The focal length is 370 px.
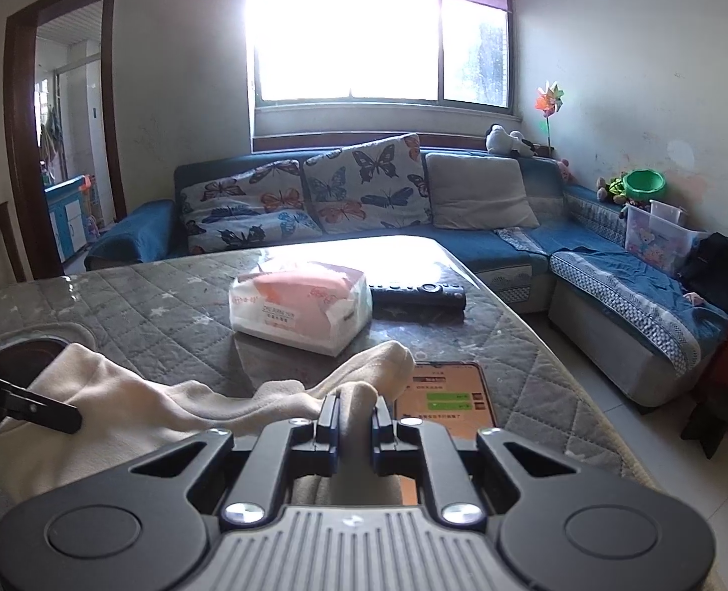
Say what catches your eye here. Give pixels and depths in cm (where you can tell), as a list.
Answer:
- blue corner sofa [502,239]: 169.9 cm
- sunlit window [378,35]
- quilted table [178,309]: 41.0 cm

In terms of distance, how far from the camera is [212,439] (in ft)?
0.255

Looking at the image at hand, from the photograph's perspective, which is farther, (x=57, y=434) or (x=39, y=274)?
(x=39, y=274)

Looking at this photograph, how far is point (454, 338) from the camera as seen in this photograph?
0.359 metres

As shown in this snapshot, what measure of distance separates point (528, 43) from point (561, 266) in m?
2.126

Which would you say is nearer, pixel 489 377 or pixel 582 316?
pixel 489 377

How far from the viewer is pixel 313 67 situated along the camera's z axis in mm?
2360

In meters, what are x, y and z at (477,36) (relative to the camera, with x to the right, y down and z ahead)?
(0.957, -2.165, 2.423)

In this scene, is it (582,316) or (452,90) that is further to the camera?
(452,90)

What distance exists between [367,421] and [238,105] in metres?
2.056

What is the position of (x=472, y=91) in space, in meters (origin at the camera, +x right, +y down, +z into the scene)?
(0.899, -1.695, 2.632)

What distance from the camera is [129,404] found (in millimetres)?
190

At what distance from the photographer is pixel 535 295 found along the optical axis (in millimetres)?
1577

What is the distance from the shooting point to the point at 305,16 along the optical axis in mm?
2157

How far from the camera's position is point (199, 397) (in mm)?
233

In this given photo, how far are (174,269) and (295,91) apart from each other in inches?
94.67

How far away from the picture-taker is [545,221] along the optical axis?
196.3 cm

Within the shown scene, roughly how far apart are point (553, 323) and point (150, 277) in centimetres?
168.8
